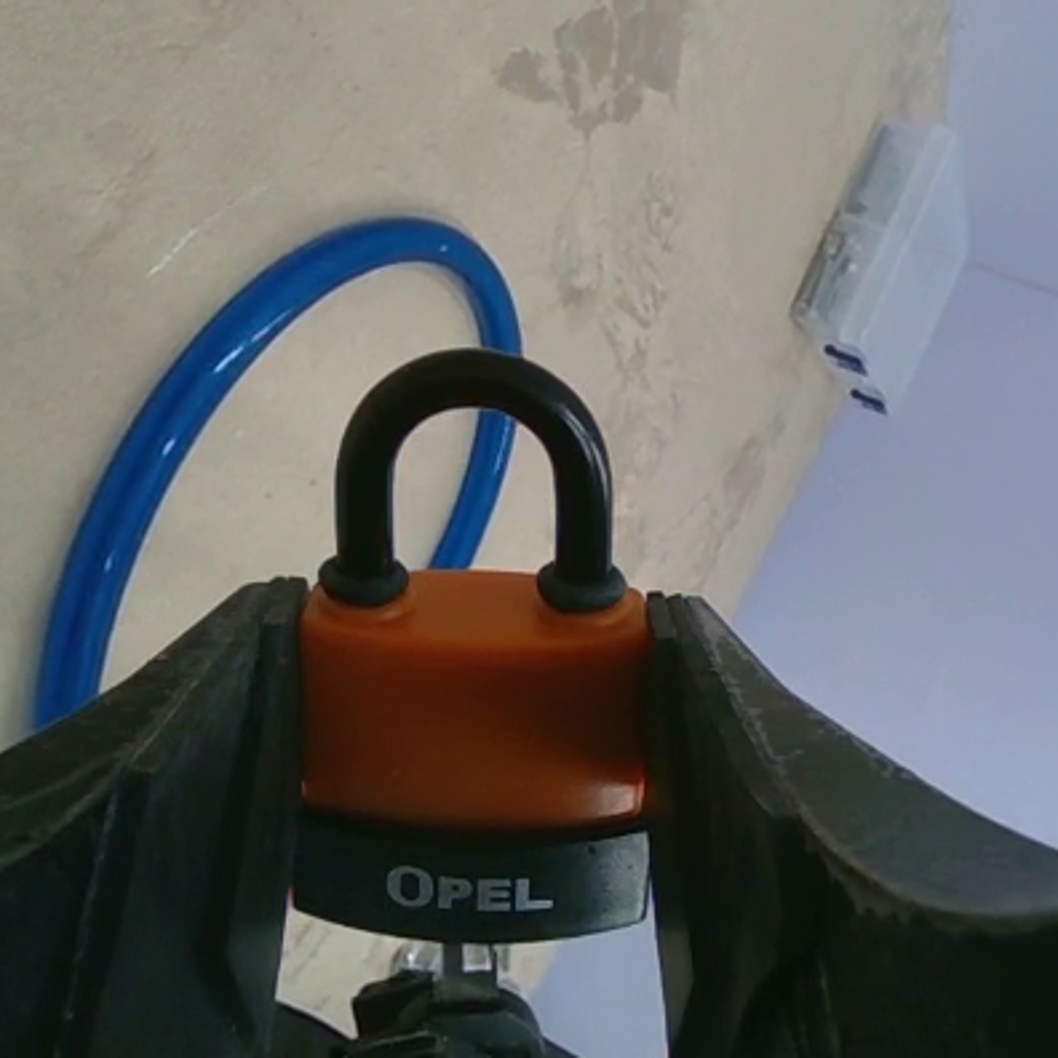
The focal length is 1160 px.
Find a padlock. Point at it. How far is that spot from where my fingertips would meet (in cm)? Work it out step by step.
Where the fingertips would meet: at (481, 613), depth ≈ 14.8 cm
Padlock: at (471, 842), depth ≈ 13.7 cm
Ahead = object depth - fingertip depth = 13.7 - 14.8 = -1.1 cm
Right of the fingertips ≈ -0.1 cm
Down from the fingertips ≈ 2.6 cm
Distance = sqrt(ahead^2 + right^2 + down^2) = sqrt((-1.1)^2 + (-0.1)^2 + 2.6^2) = 2.8 cm
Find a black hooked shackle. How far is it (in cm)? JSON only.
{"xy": [455, 378], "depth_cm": 12.8}
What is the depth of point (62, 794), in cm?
8.0
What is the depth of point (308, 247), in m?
0.28
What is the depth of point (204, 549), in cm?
29.4
